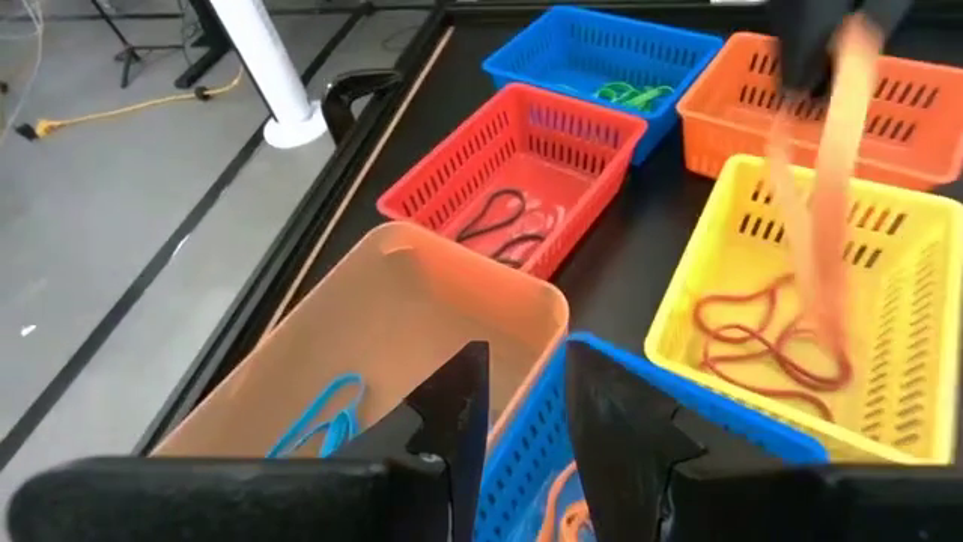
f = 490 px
1. Is the blue basket at <580, 50> positioned to the left or right of the gripper in this frame? Reply in plain English.
Right.
2. Is the yellow basket at <894, 407> positioned to the left or right of the gripper in this frame? Reply in plain English.
Right.
3. Is the orange basket at <911, 149> positioned to the left or right of the gripper in this frame? Reply in plain English.
Right.
4. Is the red basket at <543, 145> positioned to the left or right of the gripper in this frame? Reply in plain English.
Right.
5. What vertical jog, in the gripper's own frame, puts the fingertips in line with the yellow basket at <894, 407>? Roughly is fine. Reply in plain English.
Approximately 71 mm down.
6. State the up/down offset of the orange basket at <911, 149> from the gripper's pointing line in the end effector's frame. Roughly is fine. Reply in plain English.
24 mm up in the wrist view.
7. Give the up/down error between the gripper's forward axis and the red basket at <543, 145>, measured in the wrist camera view. Roughly is fine. Reply in plain English.
Move 22 mm up.
